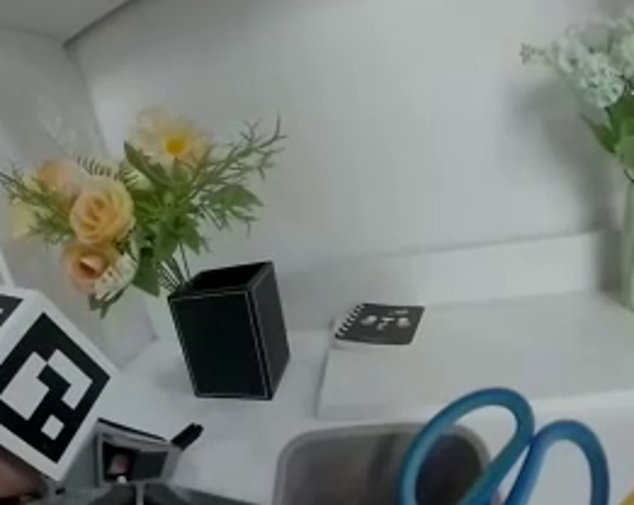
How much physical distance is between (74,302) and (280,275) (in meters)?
0.280

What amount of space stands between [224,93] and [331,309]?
12.45 inches

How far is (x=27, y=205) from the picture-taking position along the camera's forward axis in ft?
0.607

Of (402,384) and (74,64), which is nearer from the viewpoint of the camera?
(402,384)

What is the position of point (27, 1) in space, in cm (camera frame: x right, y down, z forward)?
(-30.4, -33.2, 31.6)

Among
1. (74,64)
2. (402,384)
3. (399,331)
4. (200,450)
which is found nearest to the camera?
(200,450)

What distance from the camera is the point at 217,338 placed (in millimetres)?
338

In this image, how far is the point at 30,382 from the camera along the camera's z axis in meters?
0.110

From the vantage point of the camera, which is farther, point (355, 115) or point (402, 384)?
point (355, 115)

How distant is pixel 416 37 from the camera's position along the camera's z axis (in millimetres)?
441

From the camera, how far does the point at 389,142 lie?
472mm

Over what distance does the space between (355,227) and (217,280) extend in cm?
19.4

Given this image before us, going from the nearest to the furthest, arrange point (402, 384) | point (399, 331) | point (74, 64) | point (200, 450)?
point (200, 450), point (402, 384), point (399, 331), point (74, 64)

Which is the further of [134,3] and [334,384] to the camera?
[134,3]

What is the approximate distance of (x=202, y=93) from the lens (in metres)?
0.475

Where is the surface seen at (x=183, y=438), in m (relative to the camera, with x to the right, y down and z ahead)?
(-0.105, 0.163, 0.282)

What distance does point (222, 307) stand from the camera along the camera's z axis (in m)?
0.329

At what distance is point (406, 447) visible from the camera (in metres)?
0.162

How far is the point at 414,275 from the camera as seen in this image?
0.488m

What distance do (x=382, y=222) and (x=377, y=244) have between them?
0.090ft

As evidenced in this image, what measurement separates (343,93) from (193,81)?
0.196 m

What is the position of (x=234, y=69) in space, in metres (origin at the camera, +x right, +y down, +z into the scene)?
(-0.090, -0.241, 0.465)

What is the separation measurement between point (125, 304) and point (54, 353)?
1.295ft
